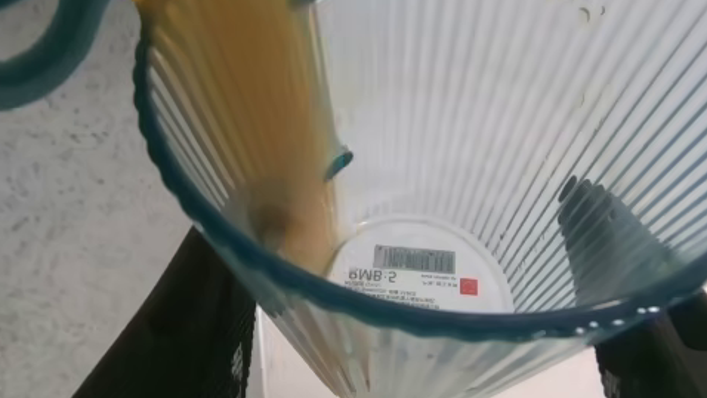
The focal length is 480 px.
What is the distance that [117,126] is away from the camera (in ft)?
0.916

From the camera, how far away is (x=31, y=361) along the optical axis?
27.7cm

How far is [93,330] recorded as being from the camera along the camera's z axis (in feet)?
1.069

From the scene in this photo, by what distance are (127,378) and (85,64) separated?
0.215 meters

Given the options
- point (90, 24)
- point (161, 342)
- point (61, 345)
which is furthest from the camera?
point (61, 345)

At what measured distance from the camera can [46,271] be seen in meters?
0.264

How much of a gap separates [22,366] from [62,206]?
0.311ft

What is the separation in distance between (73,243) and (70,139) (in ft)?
0.210

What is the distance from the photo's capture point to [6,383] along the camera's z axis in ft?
0.865

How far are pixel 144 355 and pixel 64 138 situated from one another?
0.688 feet

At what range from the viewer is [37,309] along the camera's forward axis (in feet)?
0.875

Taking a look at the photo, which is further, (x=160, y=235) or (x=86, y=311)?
(x=160, y=235)

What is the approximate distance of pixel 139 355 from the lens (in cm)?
7.4

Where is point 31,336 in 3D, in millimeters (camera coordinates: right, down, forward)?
(-178, 76, 270)

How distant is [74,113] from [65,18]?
13.9 centimetres

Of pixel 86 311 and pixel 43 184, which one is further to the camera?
pixel 86 311

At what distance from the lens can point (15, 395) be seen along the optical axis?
27.3 centimetres

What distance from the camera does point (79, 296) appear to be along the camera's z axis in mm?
298

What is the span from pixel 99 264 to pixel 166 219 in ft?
0.227

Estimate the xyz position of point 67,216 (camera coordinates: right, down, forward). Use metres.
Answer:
(-0.154, 0.010, 0.265)

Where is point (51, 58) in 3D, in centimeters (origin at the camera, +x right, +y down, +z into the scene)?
(-7.3, -3.4, 12.0)

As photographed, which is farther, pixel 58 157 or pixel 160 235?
pixel 160 235

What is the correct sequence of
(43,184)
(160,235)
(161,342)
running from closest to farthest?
(161,342)
(43,184)
(160,235)
